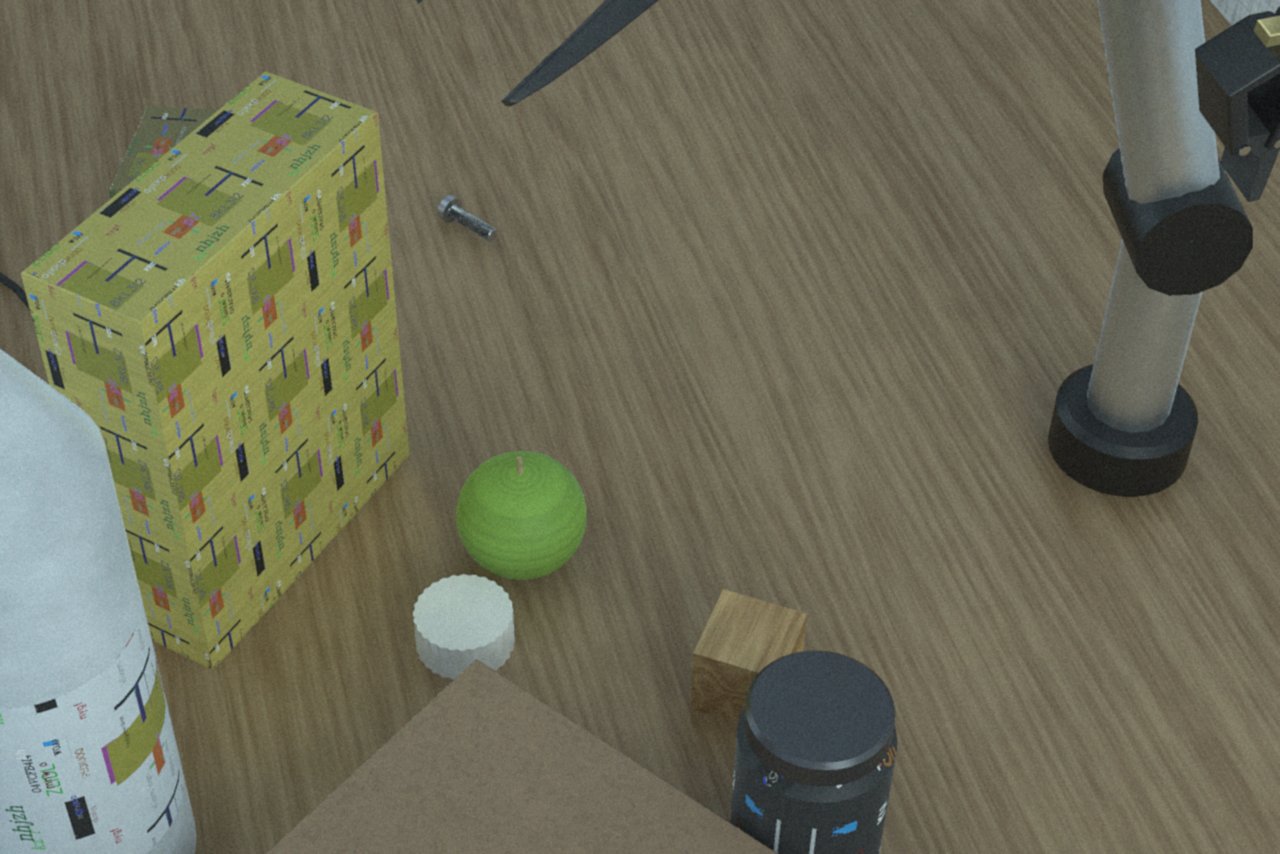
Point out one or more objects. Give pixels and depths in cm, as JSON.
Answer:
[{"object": "jar", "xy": [815, 756], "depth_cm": 80.8}, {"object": "block", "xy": [740, 650], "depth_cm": 91.9}]

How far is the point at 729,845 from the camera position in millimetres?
839

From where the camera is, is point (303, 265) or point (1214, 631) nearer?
point (303, 265)

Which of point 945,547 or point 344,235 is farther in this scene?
point 945,547

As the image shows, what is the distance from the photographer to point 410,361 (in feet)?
3.64

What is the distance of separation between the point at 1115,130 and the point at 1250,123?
0.49m

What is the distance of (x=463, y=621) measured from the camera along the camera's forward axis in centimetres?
95.3

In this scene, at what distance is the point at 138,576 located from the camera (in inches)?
36.91

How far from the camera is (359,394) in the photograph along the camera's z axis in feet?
3.24

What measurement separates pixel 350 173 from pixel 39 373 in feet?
0.93

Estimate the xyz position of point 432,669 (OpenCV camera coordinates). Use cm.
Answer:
(-9.6, 11.2, 95.8)

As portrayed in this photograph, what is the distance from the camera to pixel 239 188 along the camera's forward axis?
868 mm

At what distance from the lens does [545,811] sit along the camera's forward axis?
84.9 centimetres

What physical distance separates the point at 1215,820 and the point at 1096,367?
0.23m

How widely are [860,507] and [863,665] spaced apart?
206 millimetres

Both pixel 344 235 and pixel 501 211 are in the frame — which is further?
pixel 501 211

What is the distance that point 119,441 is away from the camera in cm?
87.2

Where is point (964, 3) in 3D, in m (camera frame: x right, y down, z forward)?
(0.214, -0.279, 1.364)
